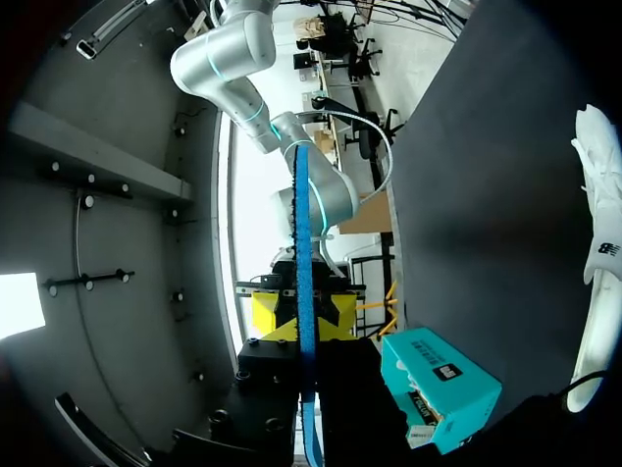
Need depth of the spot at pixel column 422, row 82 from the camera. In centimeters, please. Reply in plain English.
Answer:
The camera sees the spot at pixel column 422, row 82 at a depth of 133.3 centimeters.
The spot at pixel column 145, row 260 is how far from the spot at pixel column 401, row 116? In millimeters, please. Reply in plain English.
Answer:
The actual distance between the spot at pixel column 401, row 116 and the spot at pixel column 145, row 260 is close to 3663 millimeters.
